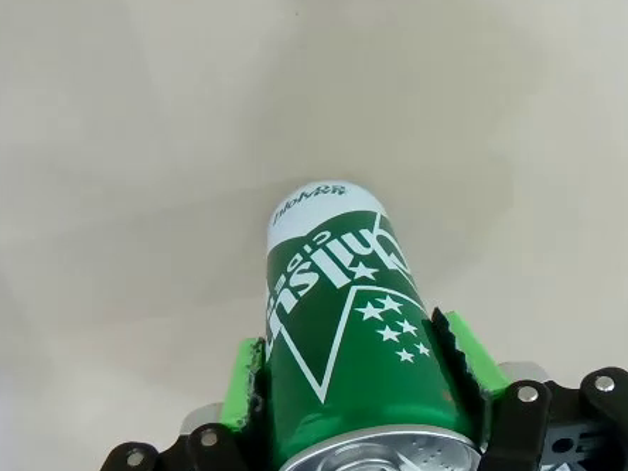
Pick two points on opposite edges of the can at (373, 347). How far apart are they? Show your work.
Actual size ~ 4.3 cm
Edge pixels: (266, 362), (435, 340)
Size in pixels = sqrt((435 - 266)**2 + (362 - 340)**2) = 170 px
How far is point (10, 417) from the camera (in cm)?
28.0
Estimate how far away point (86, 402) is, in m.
0.274
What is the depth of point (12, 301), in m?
0.240
